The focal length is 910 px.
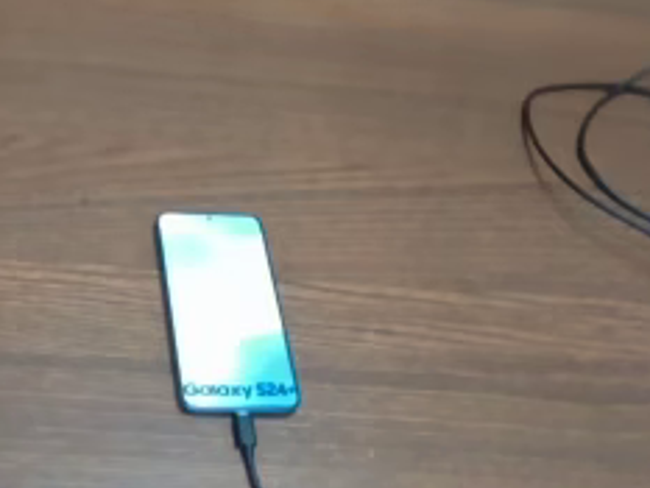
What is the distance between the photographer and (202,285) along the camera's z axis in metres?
0.594

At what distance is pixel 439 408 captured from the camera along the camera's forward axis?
602 millimetres

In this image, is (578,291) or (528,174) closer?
(578,291)

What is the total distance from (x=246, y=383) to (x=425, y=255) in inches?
7.70

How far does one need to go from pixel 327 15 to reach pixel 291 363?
0.398 meters

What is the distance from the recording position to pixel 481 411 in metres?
0.612

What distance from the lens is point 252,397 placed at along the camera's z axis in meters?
0.549

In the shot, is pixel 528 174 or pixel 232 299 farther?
pixel 528 174

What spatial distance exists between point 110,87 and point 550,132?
1.233 ft

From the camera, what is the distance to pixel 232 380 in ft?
1.813

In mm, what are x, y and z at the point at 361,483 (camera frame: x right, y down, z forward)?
(20, 142, 545)

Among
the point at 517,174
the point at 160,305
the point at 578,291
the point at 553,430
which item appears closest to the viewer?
the point at 160,305

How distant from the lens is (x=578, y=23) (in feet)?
3.201

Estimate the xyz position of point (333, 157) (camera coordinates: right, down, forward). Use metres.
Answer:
(0.002, -0.066, 0.733)

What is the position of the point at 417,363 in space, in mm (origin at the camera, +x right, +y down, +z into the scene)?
(57, 80, 621)

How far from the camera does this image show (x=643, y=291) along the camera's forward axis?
740 millimetres

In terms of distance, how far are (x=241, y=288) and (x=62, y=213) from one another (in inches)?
5.23

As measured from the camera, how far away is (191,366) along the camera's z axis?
21.61 inches

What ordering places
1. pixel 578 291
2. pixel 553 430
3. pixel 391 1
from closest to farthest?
1. pixel 553 430
2. pixel 578 291
3. pixel 391 1

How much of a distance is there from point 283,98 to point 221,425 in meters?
0.319

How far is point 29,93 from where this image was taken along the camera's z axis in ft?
2.217

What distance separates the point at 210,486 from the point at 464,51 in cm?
52.0

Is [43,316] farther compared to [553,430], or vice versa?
[553,430]
